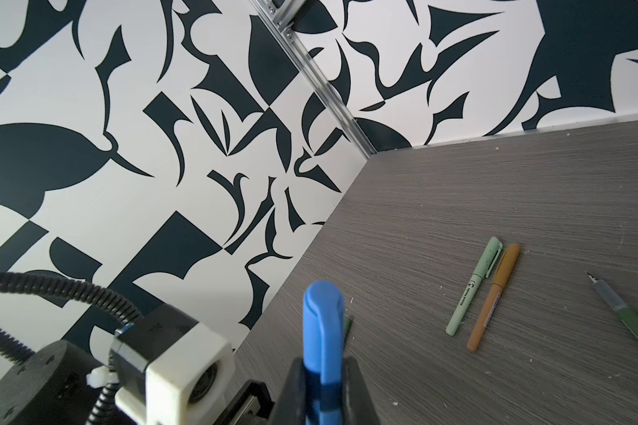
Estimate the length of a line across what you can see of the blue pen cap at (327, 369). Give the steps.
True span: about 1.1 cm
Edges: (306, 369), (341, 369)
Apparent span = 341 - 306 = 35 px
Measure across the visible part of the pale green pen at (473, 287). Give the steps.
True span: about 13.6 cm
Edges: (449, 335), (498, 239)
Apparent span = sqrt((498 - 449)^2 + (335 - 239)^2) = 108 px
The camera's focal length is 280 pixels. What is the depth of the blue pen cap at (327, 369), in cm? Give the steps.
Depth = focal length * true span / apparent span = 280 * 1.1 / 35 = 8.8 cm
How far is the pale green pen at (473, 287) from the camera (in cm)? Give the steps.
Depth = focal length * true span / apparent span = 280 * 13.6 / 108 = 35.3 cm
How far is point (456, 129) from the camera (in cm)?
60.2
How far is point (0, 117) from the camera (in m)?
0.476
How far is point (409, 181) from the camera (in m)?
0.604
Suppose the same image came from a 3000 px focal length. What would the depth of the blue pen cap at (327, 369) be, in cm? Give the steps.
Depth = focal length * true span / apparent span = 3000 * 1.1 / 35 = 94.3 cm
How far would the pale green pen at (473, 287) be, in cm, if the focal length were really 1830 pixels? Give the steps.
Depth = focal length * true span / apparent span = 1830 * 13.6 / 108 = 230.4 cm
